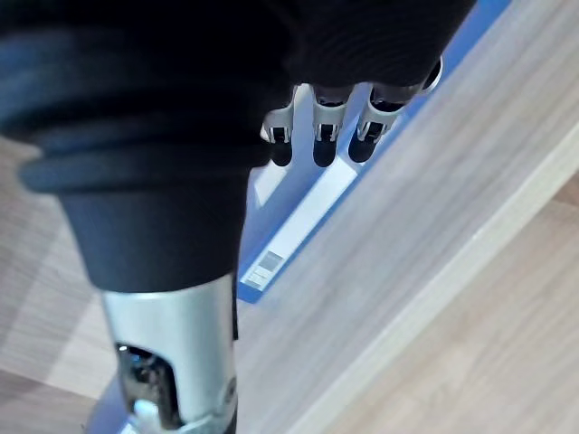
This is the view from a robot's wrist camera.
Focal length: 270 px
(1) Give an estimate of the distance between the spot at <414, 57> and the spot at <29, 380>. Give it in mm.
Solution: Approximately 736 mm.
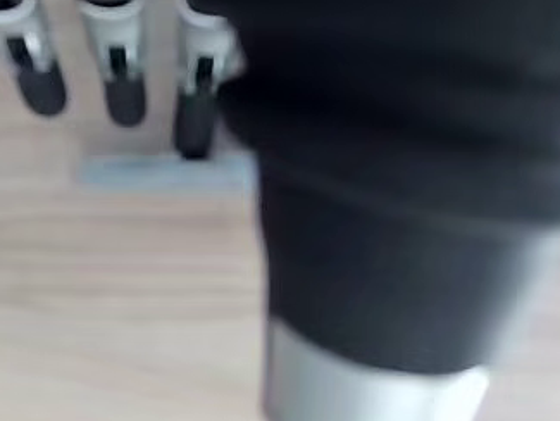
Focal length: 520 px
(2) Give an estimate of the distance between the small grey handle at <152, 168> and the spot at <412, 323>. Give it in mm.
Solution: Approximately 199 mm.
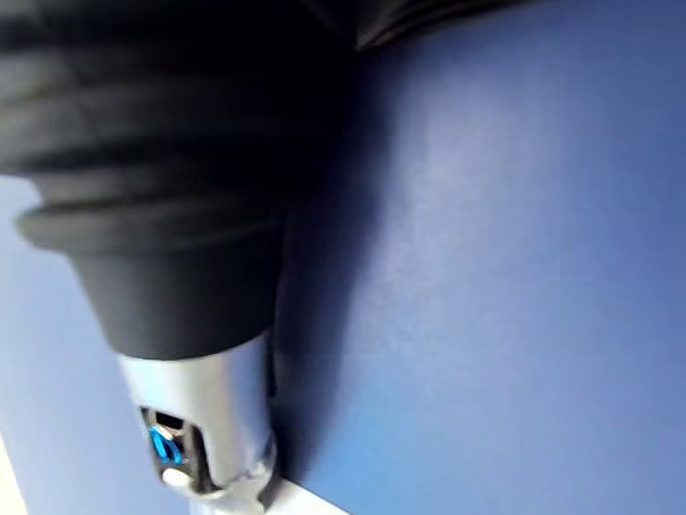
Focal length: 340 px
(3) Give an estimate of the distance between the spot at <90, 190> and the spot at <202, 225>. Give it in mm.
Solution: Approximately 20 mm.
